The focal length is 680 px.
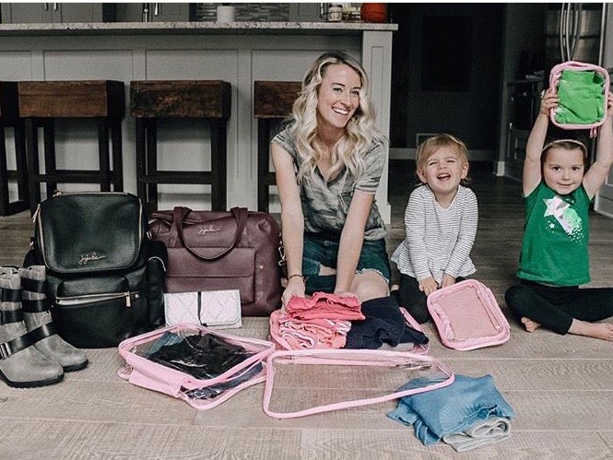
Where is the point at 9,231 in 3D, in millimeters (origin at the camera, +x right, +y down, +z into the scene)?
(-1531, 10, 3498)

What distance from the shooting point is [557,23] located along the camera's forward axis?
5103mm

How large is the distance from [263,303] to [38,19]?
464 cm

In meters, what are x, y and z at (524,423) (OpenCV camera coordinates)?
(0.45, 0.40, 1.42)

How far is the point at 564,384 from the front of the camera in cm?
163

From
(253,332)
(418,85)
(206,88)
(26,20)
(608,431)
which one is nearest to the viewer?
(608,431)

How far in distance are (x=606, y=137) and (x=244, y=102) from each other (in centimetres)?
247

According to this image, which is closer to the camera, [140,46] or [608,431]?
[608,431]

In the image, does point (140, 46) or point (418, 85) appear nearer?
point (140, 46)

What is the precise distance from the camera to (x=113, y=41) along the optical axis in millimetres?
4098

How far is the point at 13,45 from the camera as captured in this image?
416 cm

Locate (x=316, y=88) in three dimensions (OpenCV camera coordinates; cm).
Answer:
(3, -44, 215)

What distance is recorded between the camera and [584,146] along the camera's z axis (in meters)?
2.17

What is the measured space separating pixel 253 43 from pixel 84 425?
3.06 metres

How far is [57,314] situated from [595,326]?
150cm

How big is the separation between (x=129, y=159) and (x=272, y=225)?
2343 millimetres

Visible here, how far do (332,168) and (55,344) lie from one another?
989mm

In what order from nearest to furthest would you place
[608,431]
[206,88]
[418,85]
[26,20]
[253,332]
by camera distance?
[608,431] < [253,332] < [206,88] < [26,20] < [418,85]

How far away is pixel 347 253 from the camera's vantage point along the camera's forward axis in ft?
6.99

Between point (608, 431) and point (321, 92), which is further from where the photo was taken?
point (321, 92)

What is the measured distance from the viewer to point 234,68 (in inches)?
160

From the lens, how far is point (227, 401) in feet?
4.96

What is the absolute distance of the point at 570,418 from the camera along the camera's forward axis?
145 centimetres
